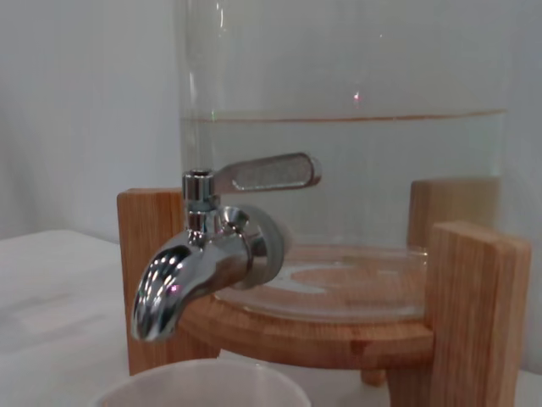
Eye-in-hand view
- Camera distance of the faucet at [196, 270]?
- Depth: 17.4cm.
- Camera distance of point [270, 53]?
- Depth: 19.7cm.
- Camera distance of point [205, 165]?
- Depth: 19.8cm.
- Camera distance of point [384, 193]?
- Depth: 20.2cm.
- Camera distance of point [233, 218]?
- Depth: 19.0cm.
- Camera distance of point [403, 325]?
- Depth: 19.5cm.
